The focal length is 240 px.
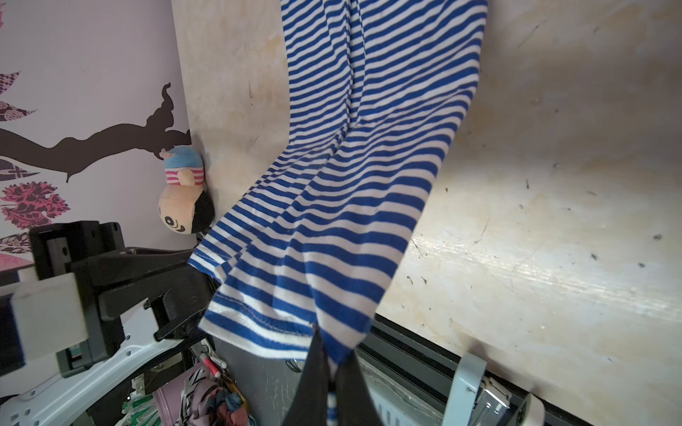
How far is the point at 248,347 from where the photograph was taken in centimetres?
12.4

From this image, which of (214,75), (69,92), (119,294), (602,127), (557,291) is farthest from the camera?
(69,92)

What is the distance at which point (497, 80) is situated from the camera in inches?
6.20

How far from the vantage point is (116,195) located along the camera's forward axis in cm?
53.5

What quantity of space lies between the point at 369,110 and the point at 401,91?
3.2cm

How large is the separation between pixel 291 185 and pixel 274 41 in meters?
0.192

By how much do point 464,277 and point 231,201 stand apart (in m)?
0.418

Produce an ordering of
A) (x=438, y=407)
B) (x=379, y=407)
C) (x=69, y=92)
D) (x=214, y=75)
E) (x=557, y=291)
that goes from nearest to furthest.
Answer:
(x=557, y=291)
(x=438, y=407)
(x=379, y=407)
(x=214, y=75)
(x=69, y=92)

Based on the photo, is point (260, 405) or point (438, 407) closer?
point (438, 407)

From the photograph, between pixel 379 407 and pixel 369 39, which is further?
pixel 379 407

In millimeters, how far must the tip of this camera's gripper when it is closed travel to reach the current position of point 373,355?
219

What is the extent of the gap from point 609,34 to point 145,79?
2.415 feet

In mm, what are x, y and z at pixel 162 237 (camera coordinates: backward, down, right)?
(-611, 84, -431)

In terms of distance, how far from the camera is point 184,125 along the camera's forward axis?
61.6 centimetres

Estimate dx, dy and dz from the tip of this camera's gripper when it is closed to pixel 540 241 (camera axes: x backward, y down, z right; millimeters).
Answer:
(-62, -26, 138)

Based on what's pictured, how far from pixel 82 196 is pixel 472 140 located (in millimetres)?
699

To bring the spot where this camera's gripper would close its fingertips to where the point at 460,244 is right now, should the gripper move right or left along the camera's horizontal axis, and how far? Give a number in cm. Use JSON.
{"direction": "right", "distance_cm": 10.4}

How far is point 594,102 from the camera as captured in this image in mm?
131

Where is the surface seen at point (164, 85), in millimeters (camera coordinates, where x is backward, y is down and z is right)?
(-575, -266, -402)

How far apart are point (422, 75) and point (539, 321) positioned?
18.3 centimetres

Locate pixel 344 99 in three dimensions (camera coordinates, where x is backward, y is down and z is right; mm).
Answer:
(-227, -92, 12)

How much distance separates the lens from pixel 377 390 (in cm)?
27.2

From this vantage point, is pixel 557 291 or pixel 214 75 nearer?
pixel 557 291

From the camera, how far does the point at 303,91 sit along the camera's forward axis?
0.871ft

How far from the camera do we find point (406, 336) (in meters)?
0.241

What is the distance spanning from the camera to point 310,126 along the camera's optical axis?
264 millimetres

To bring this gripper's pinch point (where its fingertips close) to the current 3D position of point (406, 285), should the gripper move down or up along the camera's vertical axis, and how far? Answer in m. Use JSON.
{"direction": "down", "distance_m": 0.025}
